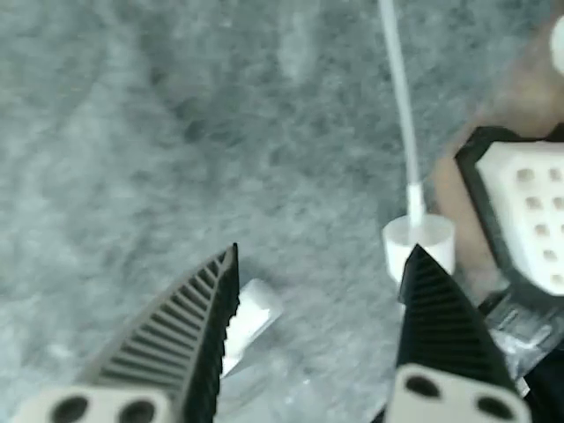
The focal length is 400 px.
The camera sees the surface at (190, 96) at a depth of 5.1in.
With the surface at (419, 25) set to zero depth, the surface at (71, 163) sits at 0.9in.
The camera is separated from the surface at (136, 88) by 5.1in.
In this image, the depth of the surface at (207, 226) is roughly 5.8in.
The actual distance between the surface at (207, 226) and the surface at (136, 88) is close to 2.0in.
The estimated depth of the surface at (492, 182) from the camera is 5.2in.
The z-distance from the camera to the surface at (292, 238) is 5.8in.
